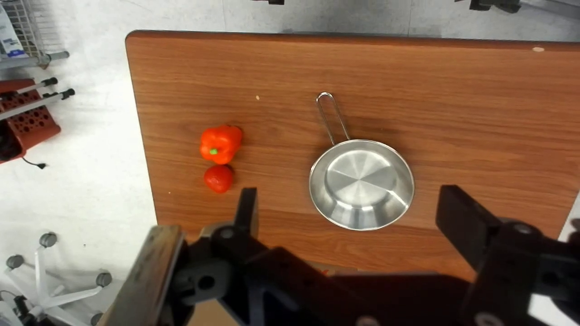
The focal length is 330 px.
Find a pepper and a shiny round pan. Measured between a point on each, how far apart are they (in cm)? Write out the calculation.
Pepper: pixel (220, 145), depth ~ 41.4 cm
Shiny round pan: pixel (361, 182), depth ~ 45.5 cm
Difference in the image plane ~ 19.1 cm
Depth difference = 45.5 - 41.4 = 4.1 cm
Total distance = sqrt(difference in the image plane**2 + depth difference**2) = sqrt(19.1**2 + 4.1**2) = 19.5 cm
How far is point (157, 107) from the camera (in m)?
0.484
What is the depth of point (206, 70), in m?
0.444
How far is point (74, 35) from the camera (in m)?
1.247
